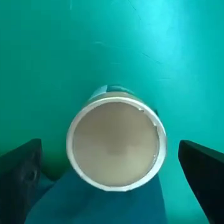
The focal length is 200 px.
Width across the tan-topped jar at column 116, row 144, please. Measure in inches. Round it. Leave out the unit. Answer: 2
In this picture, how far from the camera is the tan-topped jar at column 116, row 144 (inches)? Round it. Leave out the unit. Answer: 5
